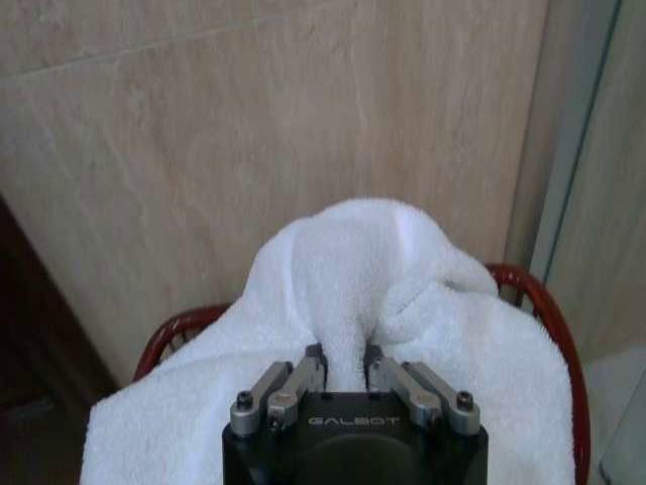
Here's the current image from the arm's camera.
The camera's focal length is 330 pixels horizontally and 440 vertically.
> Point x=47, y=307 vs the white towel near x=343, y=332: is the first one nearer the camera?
no
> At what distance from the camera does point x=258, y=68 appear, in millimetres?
278 millimetres
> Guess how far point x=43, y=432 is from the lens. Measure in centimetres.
60.9 centimetres
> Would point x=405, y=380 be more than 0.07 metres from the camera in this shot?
yes
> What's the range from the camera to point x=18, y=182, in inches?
11.5 inches
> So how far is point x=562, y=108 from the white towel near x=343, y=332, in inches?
10.4 inches
